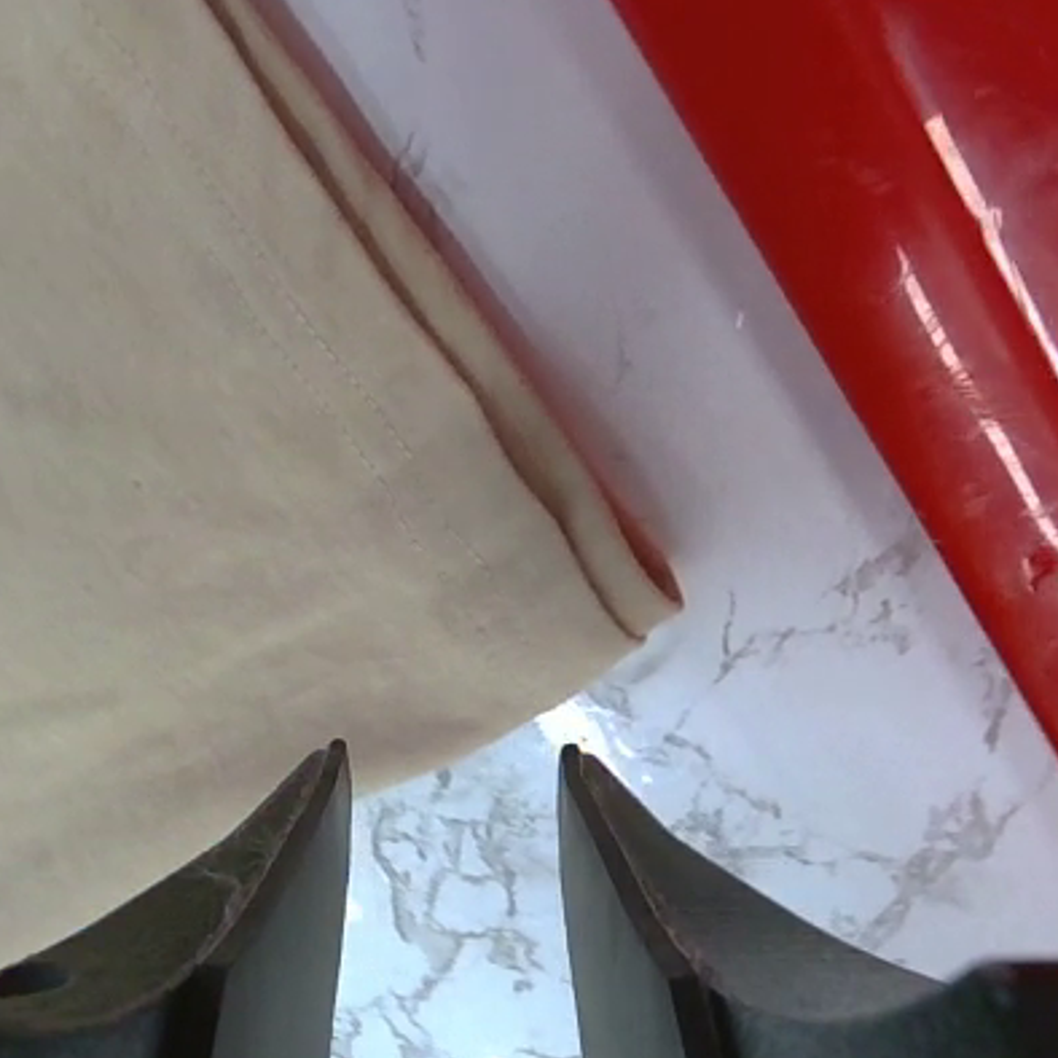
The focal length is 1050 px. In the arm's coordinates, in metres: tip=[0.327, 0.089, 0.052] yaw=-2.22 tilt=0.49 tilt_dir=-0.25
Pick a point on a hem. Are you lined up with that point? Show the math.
Hem: at (519, 425)
Going straight down, the gripper lands at: (501, 651)
Offset right in the image ≈ 0.002 m
Offset up in the image ≈ 0.040 m
Image right, in the arm's axes = (cos(yaw), sin(yaw)) = (cos(-2.22), sin(-2.22)) = (-0.605, -0.797)
Image up, in the arm's axes = (-sin(yaw), cos(yaw)) = (0.797, -0.605)
Move = offset right * image right + offset up * image up = 0.002 * (-0.605, -0.797) + 0.040 * (0.797, -0.605) = (0.031, -0.026) m
New position = tip + move = (0.327, 0.089) + (0.031, -0.026) = (0.358, 0.063) m
Distance to move = sqrt(0.031^2 + (-0.026)^2) = 0.040 m
Lined up (within 0.02 m)? 0.040 >= 0.02, so no
